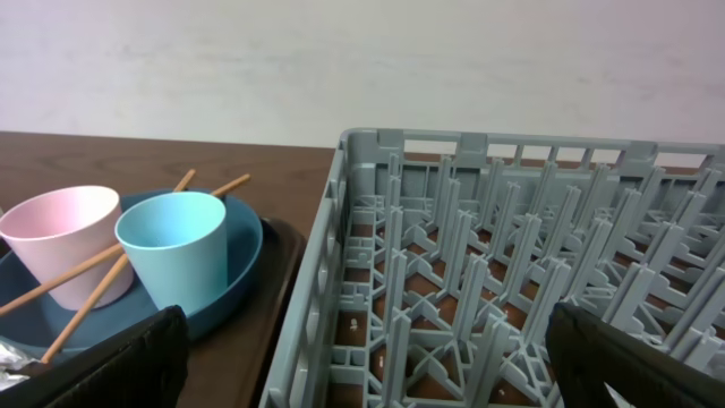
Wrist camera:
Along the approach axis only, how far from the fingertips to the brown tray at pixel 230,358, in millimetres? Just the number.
127
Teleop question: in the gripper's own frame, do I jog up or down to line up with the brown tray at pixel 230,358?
down
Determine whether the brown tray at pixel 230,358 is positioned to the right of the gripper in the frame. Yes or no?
no
